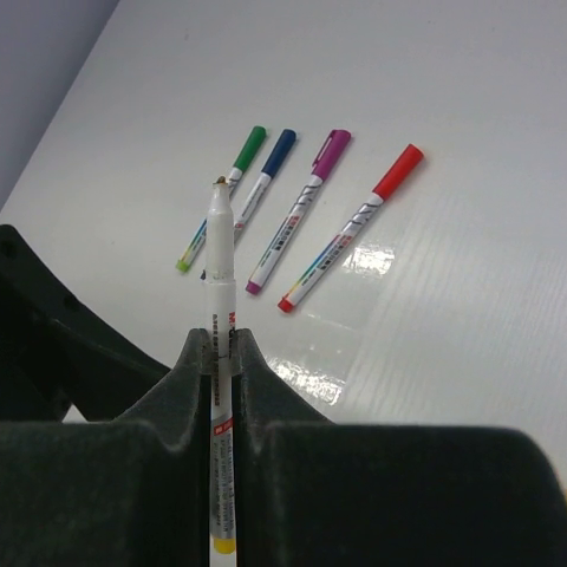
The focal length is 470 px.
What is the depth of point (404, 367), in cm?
26.2
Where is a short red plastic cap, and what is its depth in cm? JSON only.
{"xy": [411, 156], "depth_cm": 30.1}
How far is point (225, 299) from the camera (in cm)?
14.1
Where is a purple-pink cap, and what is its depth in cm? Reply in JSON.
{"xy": [338, 141], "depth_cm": 34.4}
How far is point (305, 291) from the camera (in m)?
0.32
